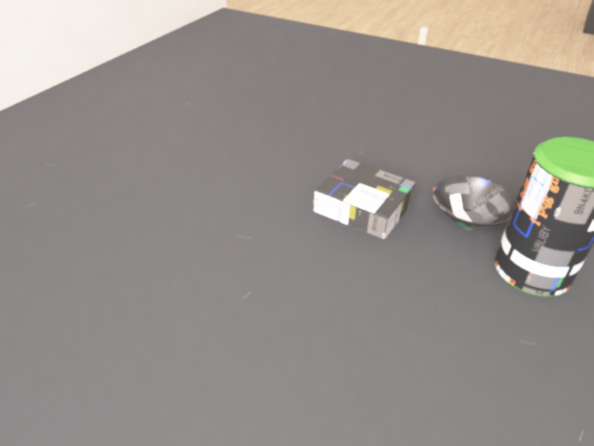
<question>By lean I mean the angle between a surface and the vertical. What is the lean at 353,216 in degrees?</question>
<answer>0</answer>
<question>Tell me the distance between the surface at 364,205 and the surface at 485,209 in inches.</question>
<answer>5.2</answer>
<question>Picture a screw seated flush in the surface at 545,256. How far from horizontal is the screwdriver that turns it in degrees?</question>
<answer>0</answer>
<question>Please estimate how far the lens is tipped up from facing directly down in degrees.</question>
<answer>50</answer>
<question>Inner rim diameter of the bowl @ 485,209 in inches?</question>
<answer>3.0</answer>
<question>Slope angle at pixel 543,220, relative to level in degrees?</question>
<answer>90</answer>
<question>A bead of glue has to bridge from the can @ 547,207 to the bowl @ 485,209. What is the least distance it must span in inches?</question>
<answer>0.4</answer>
